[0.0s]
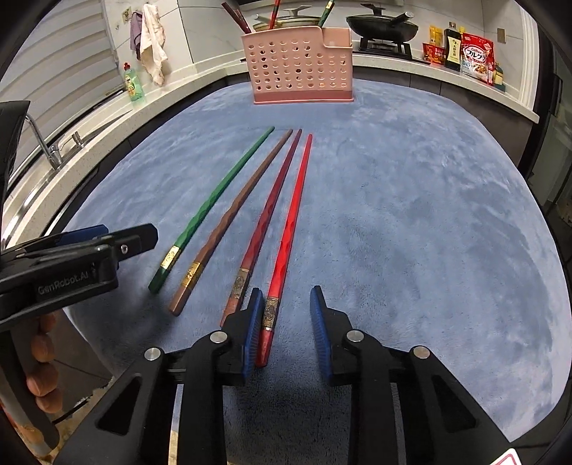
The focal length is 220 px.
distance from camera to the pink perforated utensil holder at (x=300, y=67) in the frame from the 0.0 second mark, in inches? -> 11.2 in.
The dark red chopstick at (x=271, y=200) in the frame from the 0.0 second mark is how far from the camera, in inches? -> 6.9 in.
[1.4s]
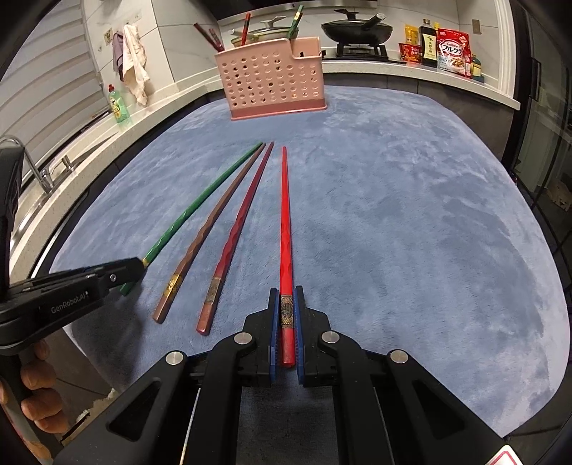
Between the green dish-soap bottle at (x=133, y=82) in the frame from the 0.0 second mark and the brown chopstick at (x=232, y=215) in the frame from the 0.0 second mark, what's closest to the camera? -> The brown chopstick.
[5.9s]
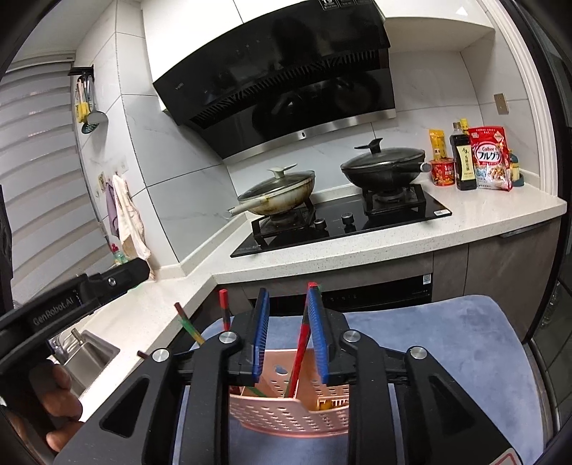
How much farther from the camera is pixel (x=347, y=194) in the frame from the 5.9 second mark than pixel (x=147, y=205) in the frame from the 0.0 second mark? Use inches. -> 32.9 in.
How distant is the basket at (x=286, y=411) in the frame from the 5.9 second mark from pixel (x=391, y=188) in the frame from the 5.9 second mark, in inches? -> 27.5 in.
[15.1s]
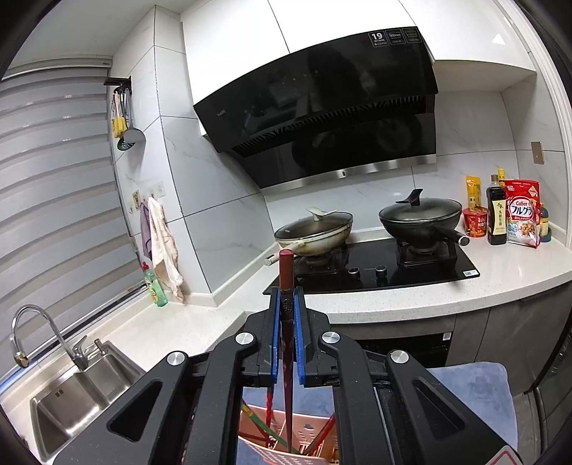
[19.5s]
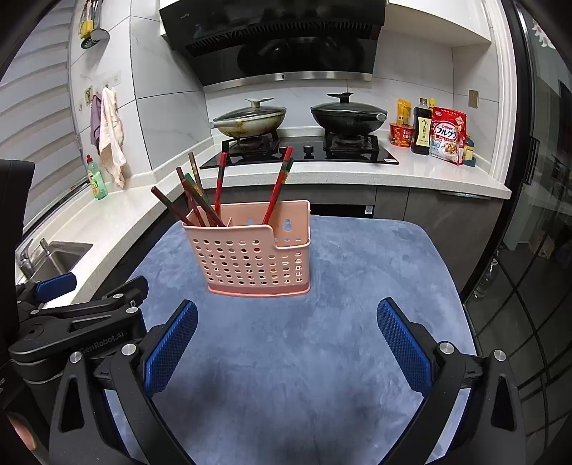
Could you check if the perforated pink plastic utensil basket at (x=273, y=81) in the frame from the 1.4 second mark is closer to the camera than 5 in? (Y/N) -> N.
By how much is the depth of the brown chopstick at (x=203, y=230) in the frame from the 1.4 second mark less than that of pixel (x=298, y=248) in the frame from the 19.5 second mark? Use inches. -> 5.0 in.
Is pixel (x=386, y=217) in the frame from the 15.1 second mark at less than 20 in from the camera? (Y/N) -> N.
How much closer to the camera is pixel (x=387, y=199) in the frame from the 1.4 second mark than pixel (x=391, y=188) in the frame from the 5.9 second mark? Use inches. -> 19.5 in.
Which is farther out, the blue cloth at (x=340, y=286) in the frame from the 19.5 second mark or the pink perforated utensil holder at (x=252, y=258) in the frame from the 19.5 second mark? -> The blue cloth.
